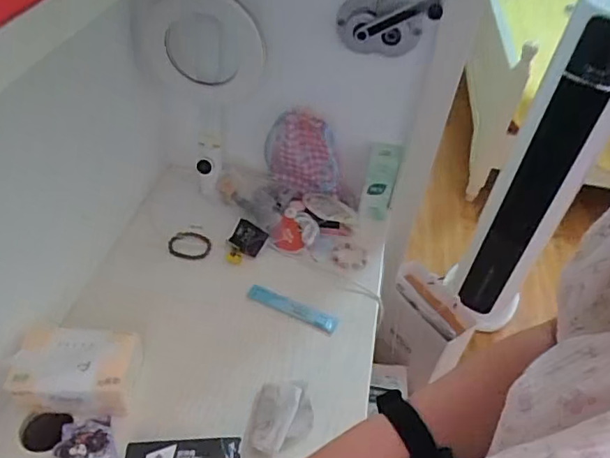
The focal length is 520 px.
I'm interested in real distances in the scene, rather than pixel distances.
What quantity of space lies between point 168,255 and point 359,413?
0.422 meters

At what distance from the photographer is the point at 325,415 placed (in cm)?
70.9

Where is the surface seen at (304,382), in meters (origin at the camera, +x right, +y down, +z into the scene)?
(-0.001, 0.221, 0.751)

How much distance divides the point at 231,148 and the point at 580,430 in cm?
85.7

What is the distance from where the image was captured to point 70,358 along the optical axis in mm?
665

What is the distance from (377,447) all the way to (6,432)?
1.770ft

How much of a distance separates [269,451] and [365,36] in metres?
0.620

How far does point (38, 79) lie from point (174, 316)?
0.391 meters

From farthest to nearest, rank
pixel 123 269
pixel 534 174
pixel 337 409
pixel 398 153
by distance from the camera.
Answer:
1. pixel 534 174
2. pixel 398 153
3. pixel 123 269
4. pixel 337 409

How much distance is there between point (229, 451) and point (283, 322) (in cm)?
23.2

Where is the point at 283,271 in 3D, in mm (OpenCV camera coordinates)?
(-38, 73, 907)

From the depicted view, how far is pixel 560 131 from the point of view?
4.523 ft

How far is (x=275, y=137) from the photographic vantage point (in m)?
0.984

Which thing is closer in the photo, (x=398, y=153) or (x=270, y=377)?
(x=270, y=377)

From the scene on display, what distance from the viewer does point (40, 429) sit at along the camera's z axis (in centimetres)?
67.7

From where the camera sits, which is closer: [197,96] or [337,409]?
[337,409]

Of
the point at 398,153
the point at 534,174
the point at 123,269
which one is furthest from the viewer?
the point at 534,174

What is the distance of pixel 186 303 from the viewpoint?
82.9cm

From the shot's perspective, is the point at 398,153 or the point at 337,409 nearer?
the point at 337,409

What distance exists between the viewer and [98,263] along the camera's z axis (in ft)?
2.743

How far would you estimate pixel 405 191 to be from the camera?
100.1cm

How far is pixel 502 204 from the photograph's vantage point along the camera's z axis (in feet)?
5.078

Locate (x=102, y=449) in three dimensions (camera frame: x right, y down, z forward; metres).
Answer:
(-0.256, 0.278, 0.663)
